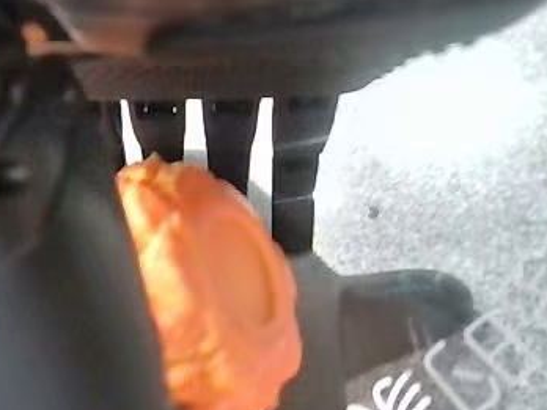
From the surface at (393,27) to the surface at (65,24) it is 1.7 inches.
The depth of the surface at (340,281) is 8.8 inches.
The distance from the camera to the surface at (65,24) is 2.2 inches.
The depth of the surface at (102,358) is 2.6 inches.
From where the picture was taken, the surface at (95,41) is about 2.3 inches away.
